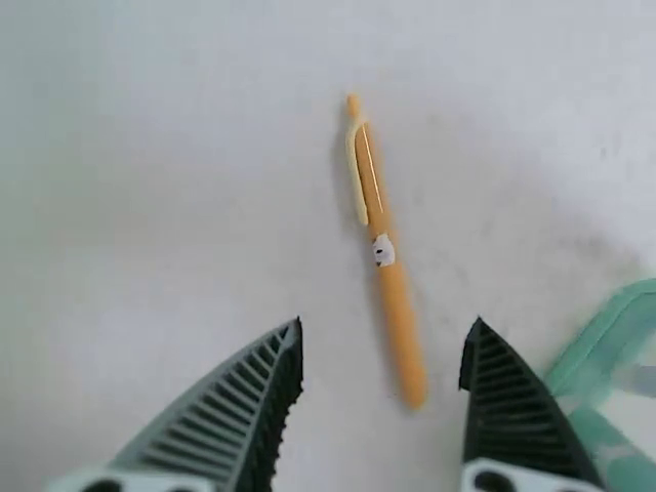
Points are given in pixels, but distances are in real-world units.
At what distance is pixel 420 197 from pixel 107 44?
16.3 centimetres

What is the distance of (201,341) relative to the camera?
216 mm

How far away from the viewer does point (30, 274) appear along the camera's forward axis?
22.0cm

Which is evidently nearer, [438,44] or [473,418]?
[473,418]

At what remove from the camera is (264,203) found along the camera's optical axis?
0.214 meters

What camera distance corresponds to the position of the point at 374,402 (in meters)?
0.212

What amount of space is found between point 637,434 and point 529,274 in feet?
0.276

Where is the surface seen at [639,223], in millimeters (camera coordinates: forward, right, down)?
(204, 136, -11)

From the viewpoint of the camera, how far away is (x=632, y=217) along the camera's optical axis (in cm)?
20.5

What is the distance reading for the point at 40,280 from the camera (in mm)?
220

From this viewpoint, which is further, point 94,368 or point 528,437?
point 94,368

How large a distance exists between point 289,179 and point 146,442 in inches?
5.72

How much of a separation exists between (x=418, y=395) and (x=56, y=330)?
0.171m

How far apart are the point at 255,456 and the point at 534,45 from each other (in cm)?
20.5

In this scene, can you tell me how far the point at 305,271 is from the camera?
0.698 feet

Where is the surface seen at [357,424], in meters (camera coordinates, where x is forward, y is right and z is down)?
(0.213, 0.013, 0.080)

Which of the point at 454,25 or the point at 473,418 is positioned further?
the point at 454,25

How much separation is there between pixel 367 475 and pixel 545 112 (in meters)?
0.183

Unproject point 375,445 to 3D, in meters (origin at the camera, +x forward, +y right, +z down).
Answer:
(0.213, 0.021, 0.090)

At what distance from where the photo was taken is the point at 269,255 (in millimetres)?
214

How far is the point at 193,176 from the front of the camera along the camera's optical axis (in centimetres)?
21.5
